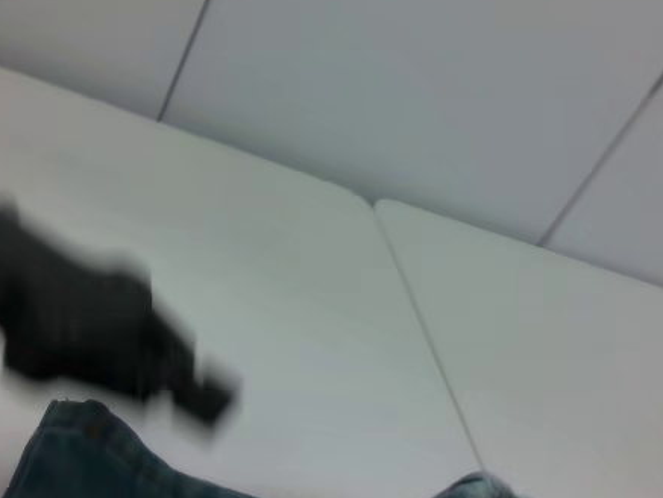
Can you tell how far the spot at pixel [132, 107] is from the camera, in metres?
0.757 metres

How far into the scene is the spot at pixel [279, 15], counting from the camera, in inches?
28.6 inches

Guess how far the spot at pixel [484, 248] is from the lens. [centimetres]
85.5 centimetres

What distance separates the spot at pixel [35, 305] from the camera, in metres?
0.316 metres

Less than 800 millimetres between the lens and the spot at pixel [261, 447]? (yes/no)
Yes

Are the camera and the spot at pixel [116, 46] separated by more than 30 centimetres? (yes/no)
Yes

